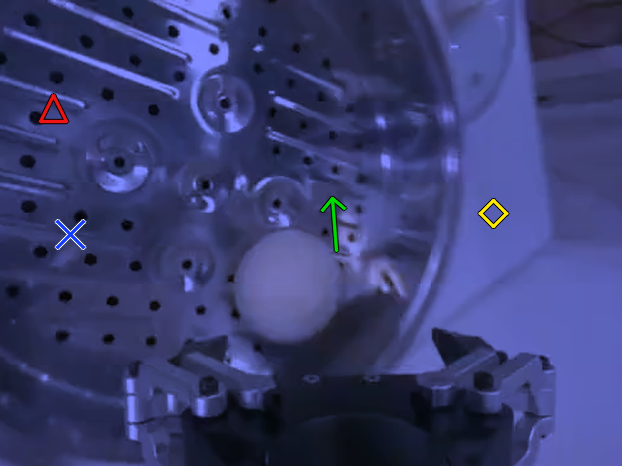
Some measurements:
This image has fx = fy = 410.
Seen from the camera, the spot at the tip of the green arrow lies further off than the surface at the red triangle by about 3.4 inches.
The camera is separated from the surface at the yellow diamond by 24.5 inches.
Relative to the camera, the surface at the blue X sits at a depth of 8.9 inches.
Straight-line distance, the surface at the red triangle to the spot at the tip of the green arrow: 7.0 inches.
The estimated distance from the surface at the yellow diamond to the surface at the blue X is 22.4 inches.
